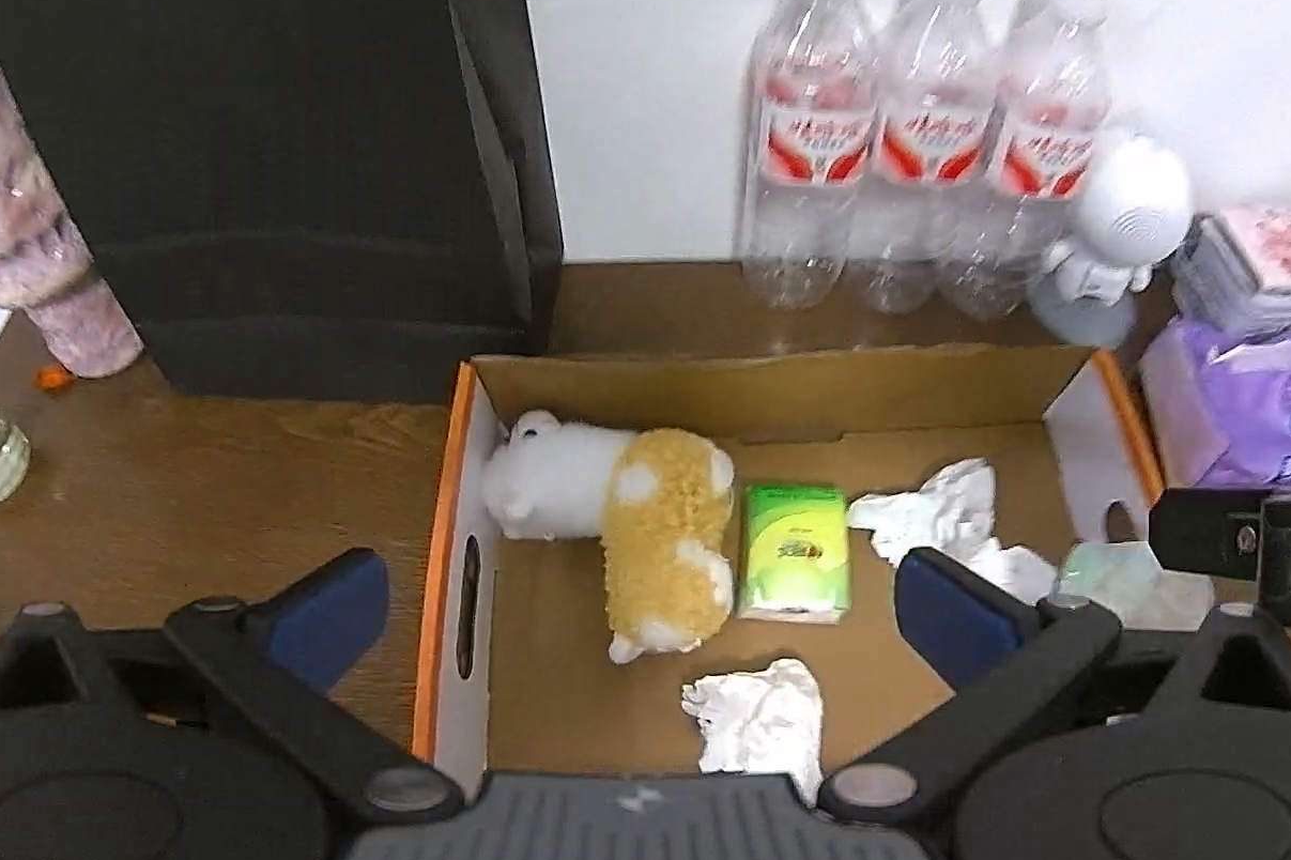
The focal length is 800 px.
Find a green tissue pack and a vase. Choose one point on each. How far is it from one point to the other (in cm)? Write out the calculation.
Green tissue pack: at (795, 550), depth ≈ 36.2 cm
Vase: at (6, 219), depth ≈ 33.8 cm
Offset across the image ≈ 46.0 cm
Depth offset = 36.2 − 33.8 = 2.4 cm
Straight-line distance = √(offset across the image² + depth offset²) = √(46.0² + 2.4²) = 46.1 cm
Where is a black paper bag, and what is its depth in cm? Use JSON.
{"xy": [273, 92], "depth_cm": 29.1}
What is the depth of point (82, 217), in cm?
34.5
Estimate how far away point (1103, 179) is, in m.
0.39
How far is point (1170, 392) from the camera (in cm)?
39.0
